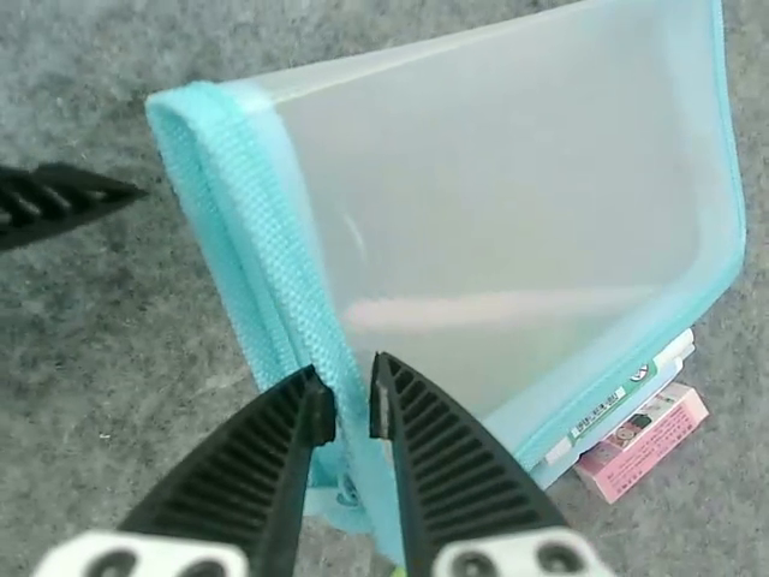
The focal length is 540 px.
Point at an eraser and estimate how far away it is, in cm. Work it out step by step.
Position in the image: (643, 445)
Edges: (590, 486), (696, 392)
Size in pixels = sqrt((696 - 590)^2 + (486 - 392)^2) = 142 px
Real size ≈ 6.1 cm
Distance = focal length * real size / size in pixels = 540 * 6.1 / 142 = 23.2 cm
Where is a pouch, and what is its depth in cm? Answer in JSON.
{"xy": [505, 228], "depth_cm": 19.6}
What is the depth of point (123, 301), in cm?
18.4
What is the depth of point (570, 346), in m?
0.211
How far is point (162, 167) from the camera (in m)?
0.185
